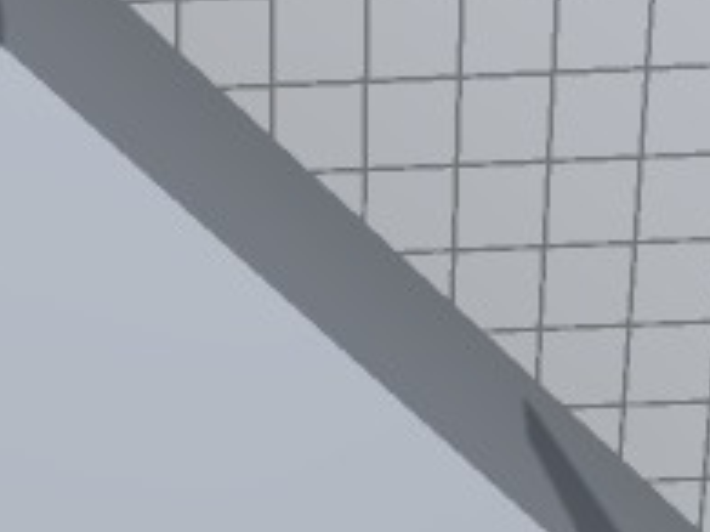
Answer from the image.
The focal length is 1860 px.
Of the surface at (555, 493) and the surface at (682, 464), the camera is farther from the surface at (682, 464).
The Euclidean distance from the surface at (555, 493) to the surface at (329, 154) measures 3.9 centimetres.
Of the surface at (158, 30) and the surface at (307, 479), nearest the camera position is the surface at (307, 479).
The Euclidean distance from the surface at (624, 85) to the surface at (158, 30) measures 4.1 centimetres.
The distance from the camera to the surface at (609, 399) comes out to 17.9 centimetres.
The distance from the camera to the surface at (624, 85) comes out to 16.8 centimetres.
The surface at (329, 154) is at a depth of 16.6 centimetres.
